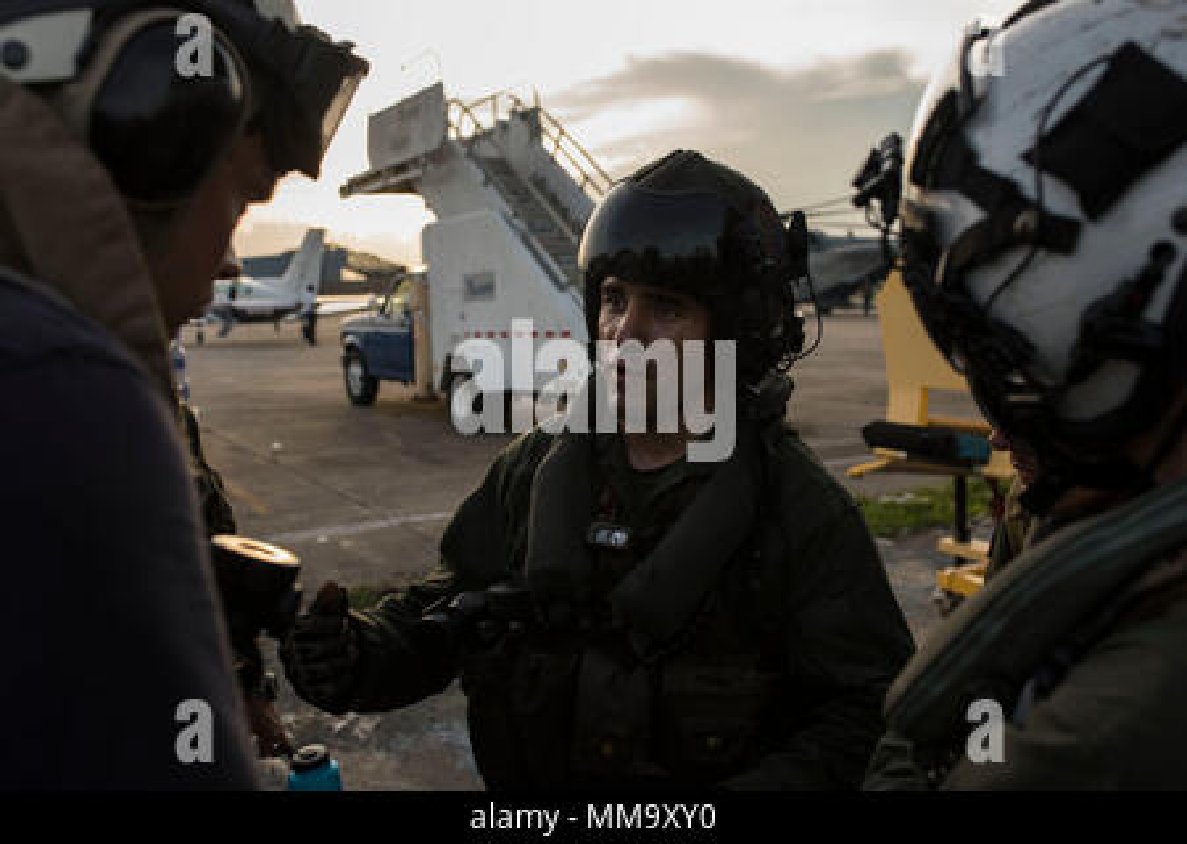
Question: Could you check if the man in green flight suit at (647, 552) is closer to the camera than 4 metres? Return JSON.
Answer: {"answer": true}

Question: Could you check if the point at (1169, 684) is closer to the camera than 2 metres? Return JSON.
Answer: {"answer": true}

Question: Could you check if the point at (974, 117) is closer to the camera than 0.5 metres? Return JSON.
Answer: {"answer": false}

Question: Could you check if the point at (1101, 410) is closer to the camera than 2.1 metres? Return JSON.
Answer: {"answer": true}

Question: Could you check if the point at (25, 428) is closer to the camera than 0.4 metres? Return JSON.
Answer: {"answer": false}

